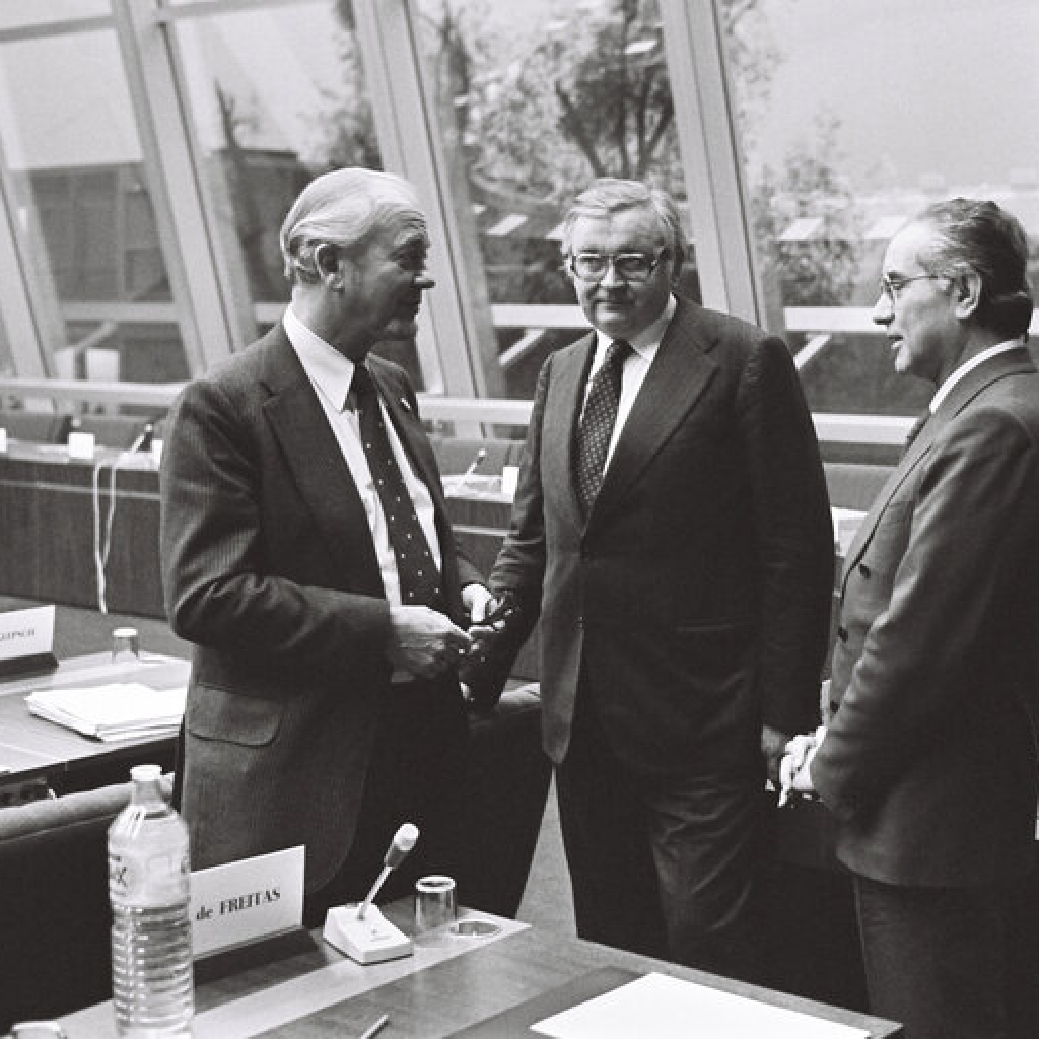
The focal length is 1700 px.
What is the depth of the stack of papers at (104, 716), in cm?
366.2
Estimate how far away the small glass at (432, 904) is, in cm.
218.2
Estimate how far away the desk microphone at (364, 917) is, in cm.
209.8
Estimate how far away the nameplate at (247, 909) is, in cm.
205.3
